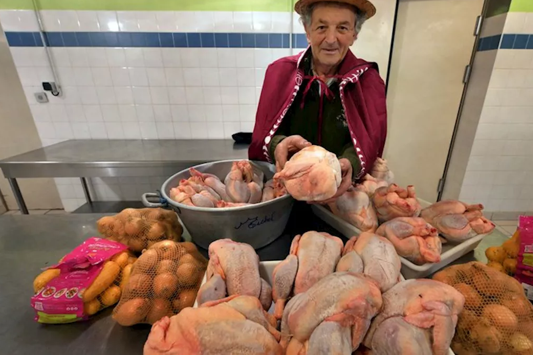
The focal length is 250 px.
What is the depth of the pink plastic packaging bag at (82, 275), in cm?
65.2
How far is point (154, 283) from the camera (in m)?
0.634
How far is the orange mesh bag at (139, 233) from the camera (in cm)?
82.8
